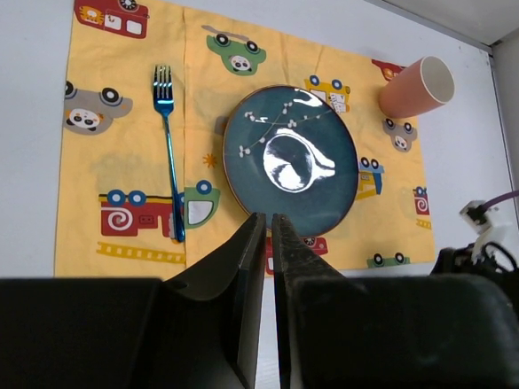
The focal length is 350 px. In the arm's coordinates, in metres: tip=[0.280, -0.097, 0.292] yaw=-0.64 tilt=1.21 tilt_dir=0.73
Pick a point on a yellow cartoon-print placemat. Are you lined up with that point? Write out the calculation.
Yellow cartoon-print placemat: at (115, 231)
Spot straight below the gripper: (159, 256)
Error right in the picture ≈ -0.048 m
Error up in the picture ≈ 0.024 m
Picture right, in the arm's axes = (cos(yaw), sin(yaw)) = (cos(-0.64), sin(-0.64)) = (0.802, -0.597)
Picture up, in the arm's axes = (-sin(yaw), cos(yaw)) = (0.597, 0.802)
Move = error right × picture right + error up × picture up = -0.048 × (0.802, -0.597) + 0.024 × (0.597, 0.802) = (-0.024, 0.048) m
Target = tip + move = (0.280, -0.097) + (-0.024, 0.048) = (0.256, -0.049) m
Distance to move = √((-0.024)² + 0.048²) = 0.054 m
Lined up (within 0.02 m)? 0.054 ≥ 0.02, so no
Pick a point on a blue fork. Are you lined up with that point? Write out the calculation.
Blue fork: at (163, 78)
Spot straight below the gripper: (159, 256)
Error right in the picture ≈ -0.015 m
Error up in the picture ≈ 0.214 m
Picture right, in the arm's axes = (cos(yaw), sin(yaw)) = (cos(-0.64), sin(-0.64)) = (0.802, -0.597)
Picture up, in the arm's axes = (-sin(yaw), cos(yaw)) = (0.597, 0.802)
Move = error right × picture right + error up × picture up = -0.015 × (0.802, -0.597) + 0.214 × (0.597, 0.802) = (0.116, 0.181) m
Target = tip + move = (0.280, -0.097) + (0.116, 0.181) = (0.396, 0.084) m
Distance to move = √(0.116² + 0.181²) = 0.215 m
Lined up (within 0.02 m)? 0.215 ≥ 0.02, so no
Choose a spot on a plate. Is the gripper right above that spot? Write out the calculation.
Plate: at (289, 149)
Spot straight below the gripper: (159, 256)
Error right in the picture ≈ 0.163 m
Error up in the picture ≈ 0.151 m
Picture right, in the arm's axes = (cos(yaw), sin(yaw)) = (cos(-0.64), sin(-0.64)) = (0.802, -0.597)
Picture up, in the arm's axes = (-sin(yaw), cos(yaw)) = (0.597, 0.802)
Move = error right × picture right + error up × picture up = 0.163 × (0.802, -0.597) + 0.151 × (0.597, 0.802) = (0.221, 0.024) m
Target = tip + move = (0.280, -0.097) + (0.221, 0.024) = (0.501, -0.073) m
Distance to move = √(0.221² + 0.024²) = 0.222 m
Lined up (within 0.02 m)? 0.222 ≥ 0.02, so no
